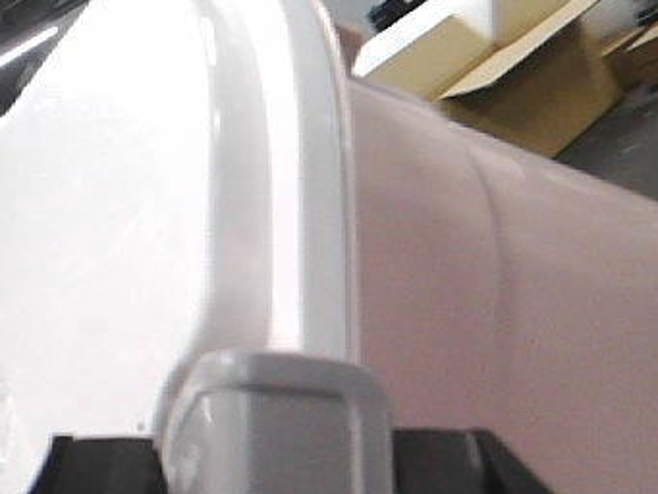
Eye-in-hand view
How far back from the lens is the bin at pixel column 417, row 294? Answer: around 16.2 cm
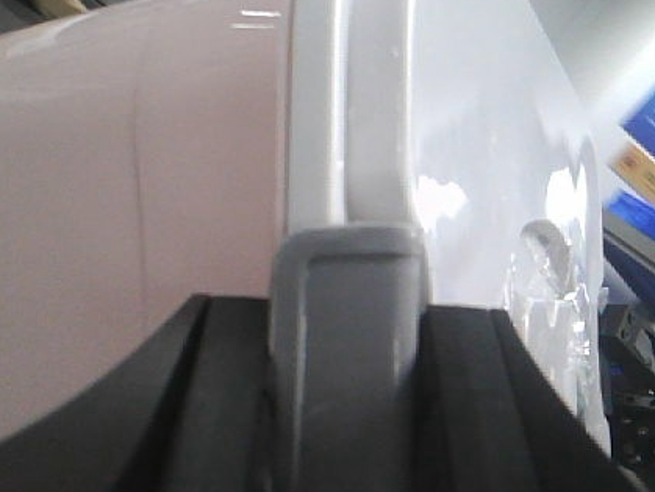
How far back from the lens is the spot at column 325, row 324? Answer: around 10.2 cm
